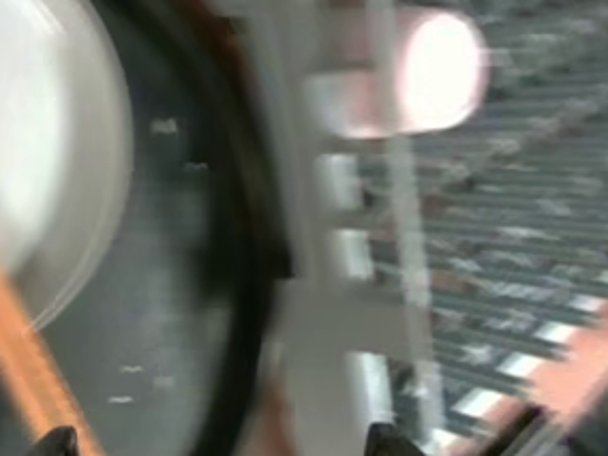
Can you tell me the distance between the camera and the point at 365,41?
1.061 feet

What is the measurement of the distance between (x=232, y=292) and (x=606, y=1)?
46.4cm

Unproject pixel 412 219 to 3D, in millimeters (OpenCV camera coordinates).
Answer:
(50, -4, 336)

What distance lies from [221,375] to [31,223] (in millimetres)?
145

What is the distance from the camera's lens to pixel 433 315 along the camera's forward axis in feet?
1.712

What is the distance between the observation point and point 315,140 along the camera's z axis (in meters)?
0.350

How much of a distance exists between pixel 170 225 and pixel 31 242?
0.252 feet

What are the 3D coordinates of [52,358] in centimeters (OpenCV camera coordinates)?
(-11.8, 6.1, 31.5)

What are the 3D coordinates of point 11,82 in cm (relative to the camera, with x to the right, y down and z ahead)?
(-12.5, -6.2, 28.4)

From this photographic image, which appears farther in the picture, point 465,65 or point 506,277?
point 506,277

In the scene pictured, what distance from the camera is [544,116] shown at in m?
0.589

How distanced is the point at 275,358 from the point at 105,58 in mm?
196

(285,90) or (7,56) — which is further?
(285,90)

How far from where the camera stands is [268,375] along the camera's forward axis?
399 mm

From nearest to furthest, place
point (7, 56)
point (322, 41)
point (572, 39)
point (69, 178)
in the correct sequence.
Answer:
point (7, 56) → point (69, 178) → point (322, 41) → point (572, 39)

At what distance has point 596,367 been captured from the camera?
0.758 m

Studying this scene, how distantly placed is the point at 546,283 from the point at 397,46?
331 millimetres

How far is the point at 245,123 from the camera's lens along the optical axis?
0.365 meters

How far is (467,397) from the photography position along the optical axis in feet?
1.720

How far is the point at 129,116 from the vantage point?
33.2 cm

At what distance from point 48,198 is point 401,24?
0.182m

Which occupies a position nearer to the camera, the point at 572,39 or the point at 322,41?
the point at 322,41

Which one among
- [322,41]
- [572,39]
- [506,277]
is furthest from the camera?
[572,39]
